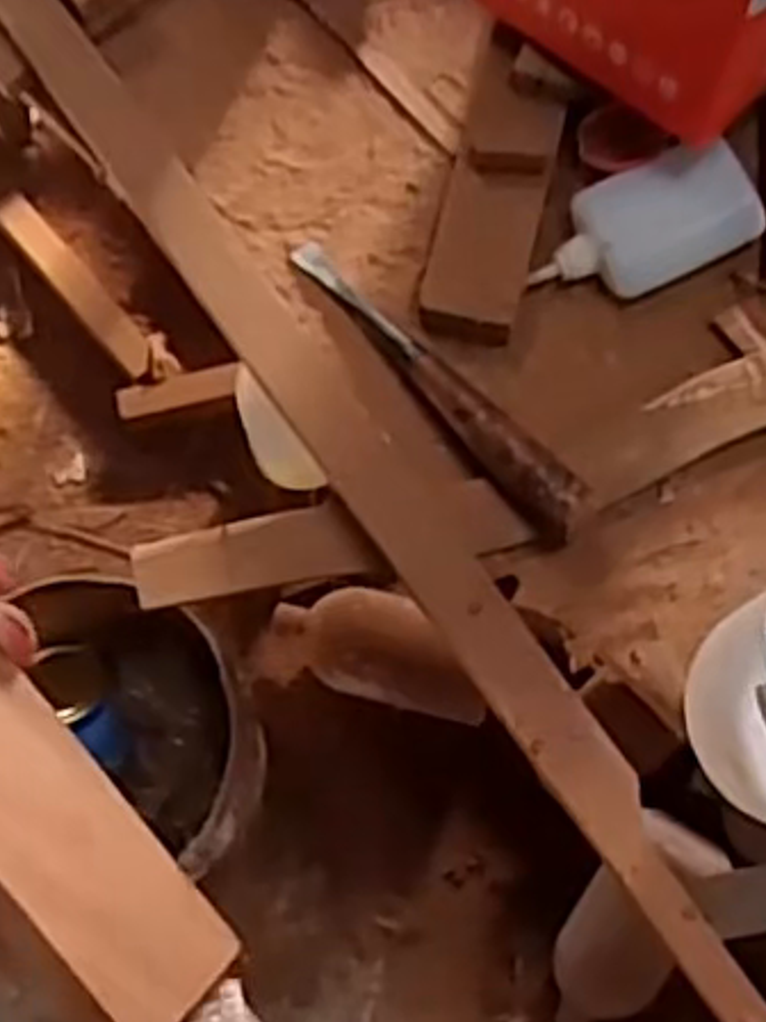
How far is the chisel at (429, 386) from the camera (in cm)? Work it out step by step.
Opposite edges: (304, 243), (574, 531)
Actual span ≈ 16.3 cm
Apparent span = √((574 - 304)² + (531 - 243)²) = 395 px
Focal length ≈ 1330 px
Depth = focal length × actual span / apparent span = 1330 × 16.3 / 395 = 54.9 cm
